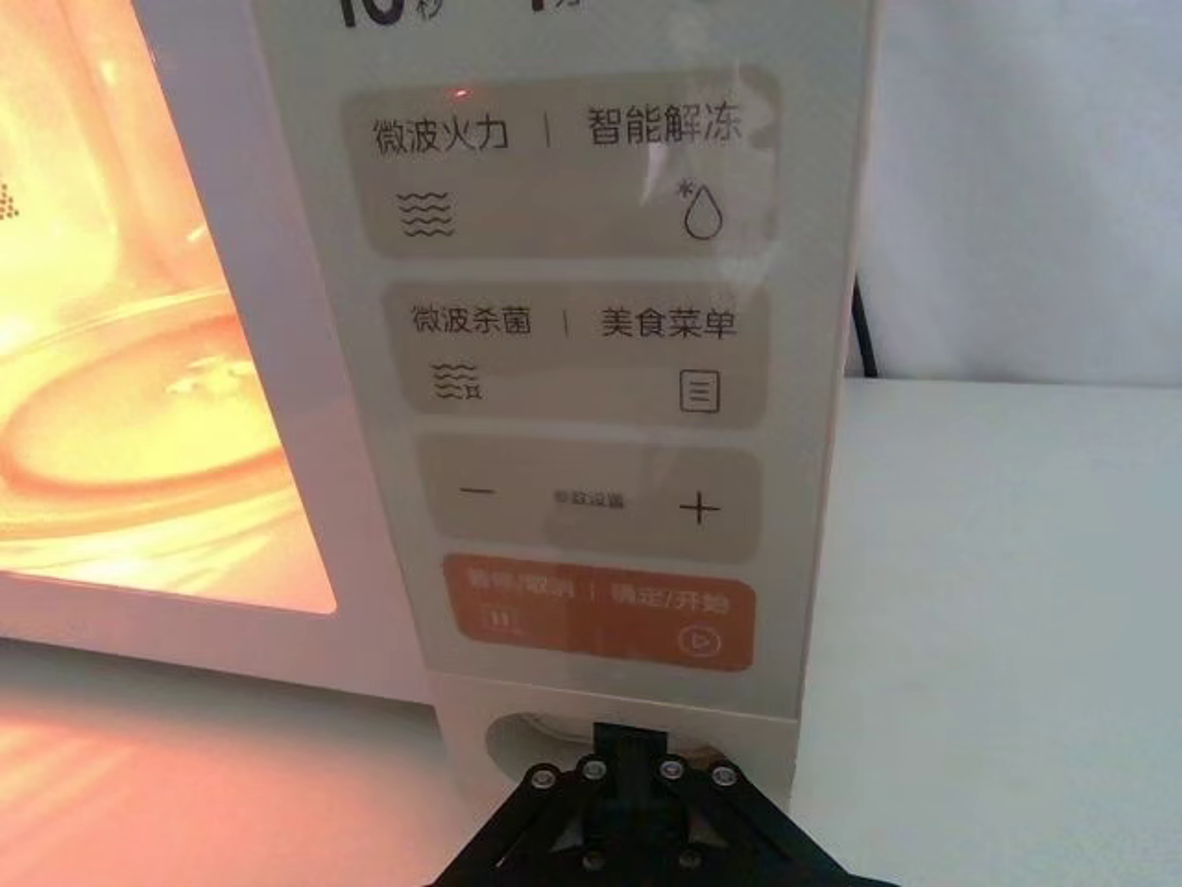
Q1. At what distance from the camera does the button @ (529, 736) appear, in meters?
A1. 0.167 meters

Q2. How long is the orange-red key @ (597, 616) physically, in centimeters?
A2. 5.9 centimeters

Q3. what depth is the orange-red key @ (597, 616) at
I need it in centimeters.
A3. 13.8 centimeters

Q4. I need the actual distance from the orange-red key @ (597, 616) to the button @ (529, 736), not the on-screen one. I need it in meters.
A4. 0.048 meters

